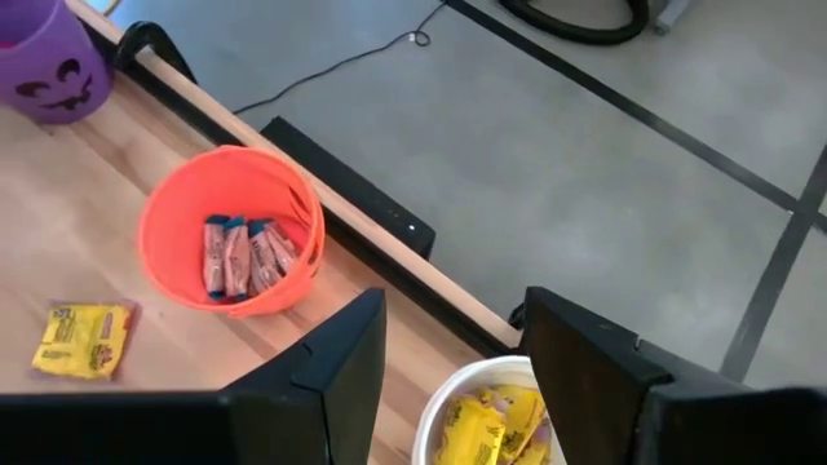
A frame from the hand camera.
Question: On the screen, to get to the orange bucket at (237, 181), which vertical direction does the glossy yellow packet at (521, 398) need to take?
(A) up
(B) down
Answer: A

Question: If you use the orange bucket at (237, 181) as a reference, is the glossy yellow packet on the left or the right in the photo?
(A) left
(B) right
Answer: B

